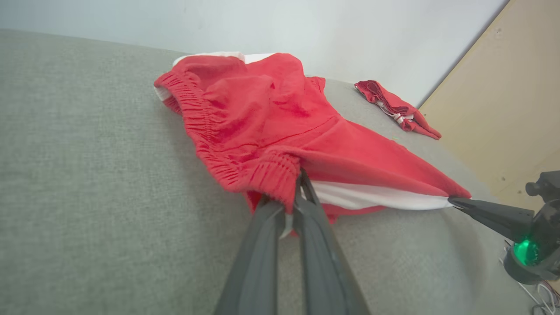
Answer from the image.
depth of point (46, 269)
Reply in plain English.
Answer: It's roughly 8.8 cm from the lens.
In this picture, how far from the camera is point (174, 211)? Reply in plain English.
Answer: Point (174, 211) sits about 12.8 cm away.
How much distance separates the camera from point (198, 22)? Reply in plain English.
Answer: Approximately 44.6 cm.
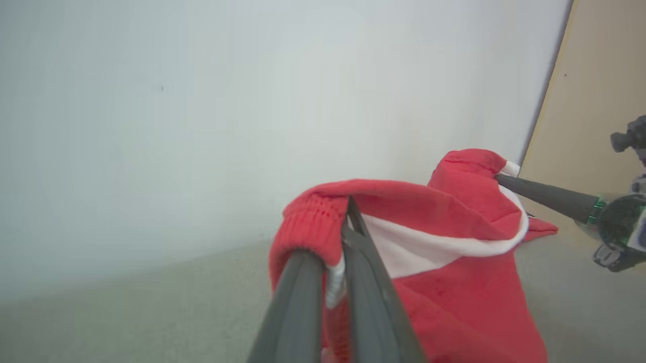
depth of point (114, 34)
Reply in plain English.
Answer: It's roughly 35.1 cm from the lens.
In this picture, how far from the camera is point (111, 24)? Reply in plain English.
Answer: Point (111, 24) sits about 34.7 cm away.
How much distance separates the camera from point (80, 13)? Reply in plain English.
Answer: Approximately 32.5 cm.
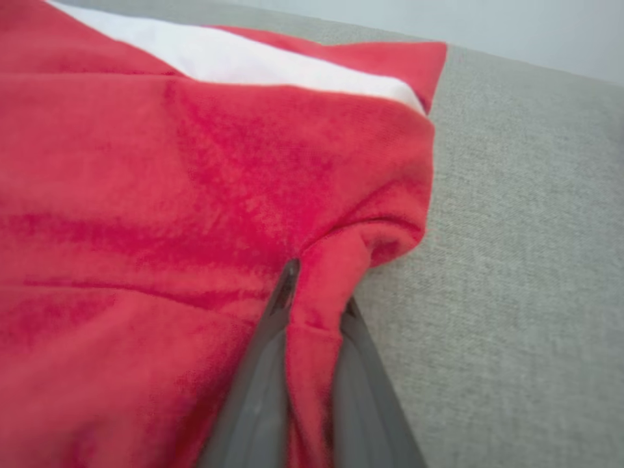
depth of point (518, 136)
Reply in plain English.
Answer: It's roughly 20.1 cm from the lens.
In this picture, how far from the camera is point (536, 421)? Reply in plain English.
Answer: Point (536, 421) sits about 10.9 cm away.
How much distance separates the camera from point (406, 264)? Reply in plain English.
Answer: Approximately 13.5 cm.
